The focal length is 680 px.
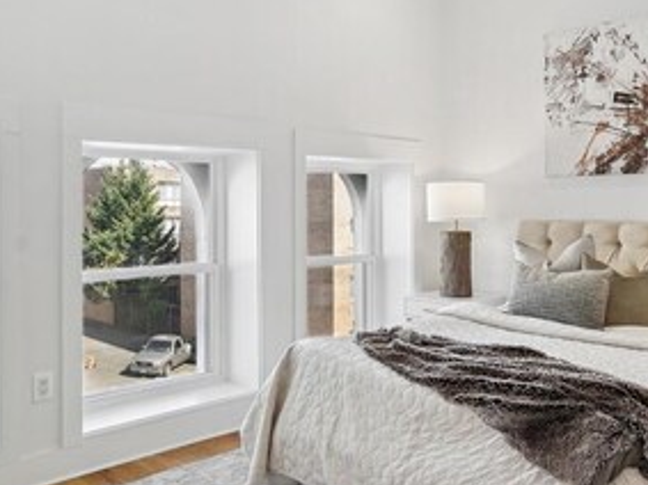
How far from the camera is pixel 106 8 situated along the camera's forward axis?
2.95 m

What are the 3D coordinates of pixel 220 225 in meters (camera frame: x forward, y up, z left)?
(3.73, 0.10, 0.56)

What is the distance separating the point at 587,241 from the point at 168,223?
2167 mm

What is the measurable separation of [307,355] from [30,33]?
5.65ft

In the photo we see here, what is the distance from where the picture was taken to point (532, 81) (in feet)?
13.6

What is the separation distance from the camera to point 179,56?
319 cm

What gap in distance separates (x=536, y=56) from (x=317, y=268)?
188cm

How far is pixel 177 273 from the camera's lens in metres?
3.57

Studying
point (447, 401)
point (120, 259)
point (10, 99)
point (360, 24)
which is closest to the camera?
point (447, 401)

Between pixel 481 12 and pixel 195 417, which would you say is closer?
pixel 195 417

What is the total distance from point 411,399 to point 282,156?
1.74 meters

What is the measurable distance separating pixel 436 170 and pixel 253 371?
1.89m

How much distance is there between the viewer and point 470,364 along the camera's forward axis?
7.80 feet

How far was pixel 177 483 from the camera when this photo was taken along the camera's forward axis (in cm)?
292

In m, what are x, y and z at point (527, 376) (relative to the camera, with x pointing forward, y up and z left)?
(2.22, -0.43, -0.66)

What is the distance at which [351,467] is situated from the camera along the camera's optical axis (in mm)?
2434

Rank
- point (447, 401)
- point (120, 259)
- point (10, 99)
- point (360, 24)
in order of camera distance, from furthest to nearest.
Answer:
point (360, 24) → point (120, 259) → point (10, 99) → point (447, 401)

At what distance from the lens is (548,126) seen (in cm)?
405

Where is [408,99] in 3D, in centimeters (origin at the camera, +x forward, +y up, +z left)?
(440, 94, -55)

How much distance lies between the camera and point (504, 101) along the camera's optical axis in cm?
430

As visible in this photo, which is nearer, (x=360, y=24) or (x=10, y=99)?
(x=10, y=99)

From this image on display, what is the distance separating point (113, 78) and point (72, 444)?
5.28 ft

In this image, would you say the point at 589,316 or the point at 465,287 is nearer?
the point at 589,316
